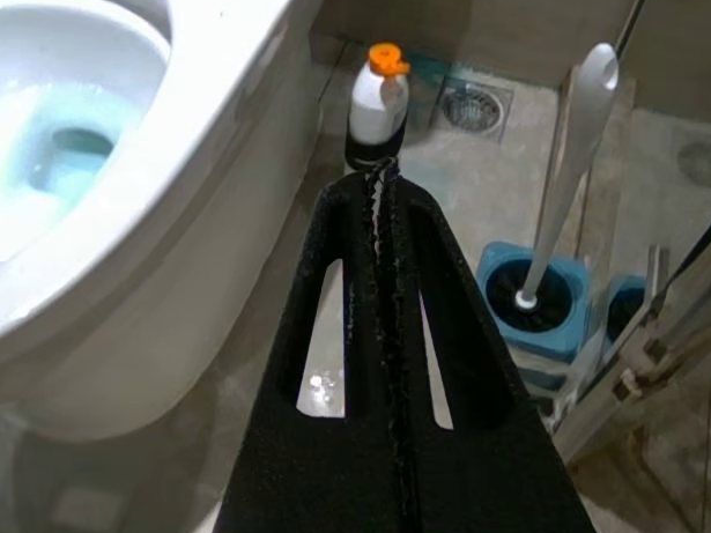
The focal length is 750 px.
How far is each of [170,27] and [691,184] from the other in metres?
0.70

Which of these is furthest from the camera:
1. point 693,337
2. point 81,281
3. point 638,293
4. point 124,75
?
point 124,75

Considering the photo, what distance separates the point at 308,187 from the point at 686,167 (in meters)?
0.49

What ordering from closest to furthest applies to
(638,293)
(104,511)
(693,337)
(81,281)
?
(81,281)
(693,337)
(638,293)
(104,511)

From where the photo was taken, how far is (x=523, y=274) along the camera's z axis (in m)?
0.72

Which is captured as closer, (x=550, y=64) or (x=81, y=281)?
(x=81, y=281)

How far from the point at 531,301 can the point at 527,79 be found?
49.8cm

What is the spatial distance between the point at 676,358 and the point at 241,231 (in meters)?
0.45

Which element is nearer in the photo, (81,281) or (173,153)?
(81,281)

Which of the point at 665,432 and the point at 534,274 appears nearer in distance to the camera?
the point at 534,274

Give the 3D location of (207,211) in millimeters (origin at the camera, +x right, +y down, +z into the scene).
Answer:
(-139, -53, 692)

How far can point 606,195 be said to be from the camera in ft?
3.11

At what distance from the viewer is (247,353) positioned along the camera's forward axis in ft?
2.78

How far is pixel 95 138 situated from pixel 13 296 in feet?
1.09

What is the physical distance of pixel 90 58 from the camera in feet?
2.17

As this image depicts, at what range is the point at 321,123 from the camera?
3.345ft

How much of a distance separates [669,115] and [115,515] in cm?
85.8

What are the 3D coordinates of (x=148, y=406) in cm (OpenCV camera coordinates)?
(-21.6, 14.4, 77.1)

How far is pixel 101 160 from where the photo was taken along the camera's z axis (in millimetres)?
718

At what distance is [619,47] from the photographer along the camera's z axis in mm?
953

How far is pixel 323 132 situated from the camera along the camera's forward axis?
3.323ft

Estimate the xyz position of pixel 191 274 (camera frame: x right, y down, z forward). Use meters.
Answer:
(-0.161, 0.007, 0.725)

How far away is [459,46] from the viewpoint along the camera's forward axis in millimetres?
1071
